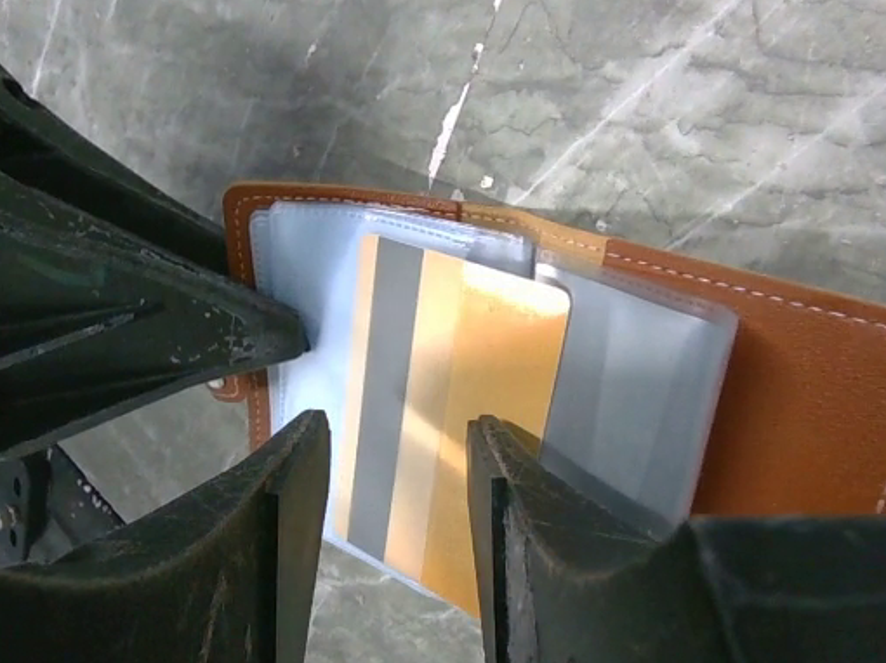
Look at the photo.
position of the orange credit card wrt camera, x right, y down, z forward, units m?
(0.008, -0.001, 0.152)

